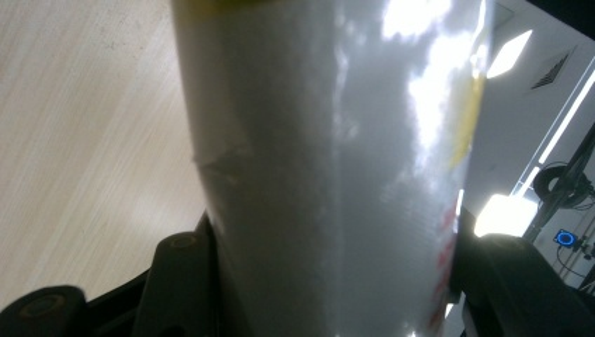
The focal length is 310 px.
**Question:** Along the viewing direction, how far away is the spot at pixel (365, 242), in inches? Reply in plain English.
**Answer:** The depth of the spot at pixel (365, 242) is 2.5 inches.

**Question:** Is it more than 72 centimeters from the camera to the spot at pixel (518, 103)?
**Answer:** Yes

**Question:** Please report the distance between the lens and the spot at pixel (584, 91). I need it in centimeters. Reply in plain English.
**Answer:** From the lens, the spot at pixel (584, 91) is about 78.5 centimeters away.

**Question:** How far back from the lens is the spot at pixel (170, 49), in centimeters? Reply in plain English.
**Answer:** Along the camera's viewing axis, the spot at pixel (170, 49) is 25.7 centimeters out.

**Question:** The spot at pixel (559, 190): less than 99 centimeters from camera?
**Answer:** Yes

